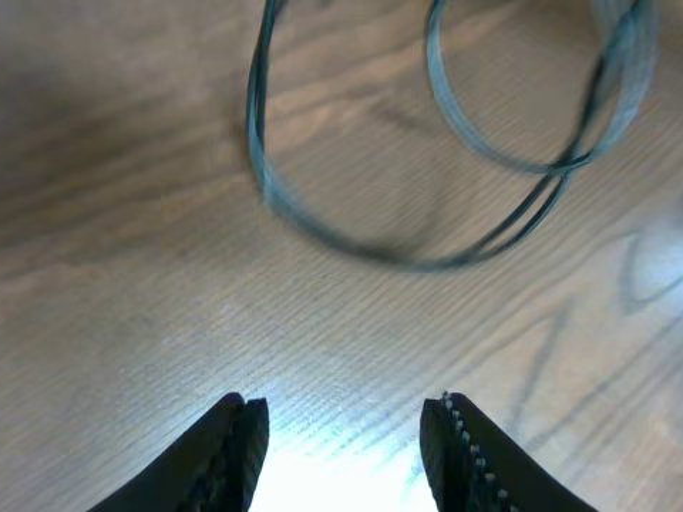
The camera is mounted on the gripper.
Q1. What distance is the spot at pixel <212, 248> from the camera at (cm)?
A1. 24.6 cm.

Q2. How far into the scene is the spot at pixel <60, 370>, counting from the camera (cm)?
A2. 21.8 cm.

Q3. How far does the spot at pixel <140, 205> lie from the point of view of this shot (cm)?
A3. 23.8 cm.

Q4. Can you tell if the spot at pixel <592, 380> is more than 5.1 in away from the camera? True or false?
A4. True.

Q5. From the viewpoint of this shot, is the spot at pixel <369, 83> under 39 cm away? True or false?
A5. True.

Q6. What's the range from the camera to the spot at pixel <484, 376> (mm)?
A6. 285 mm.

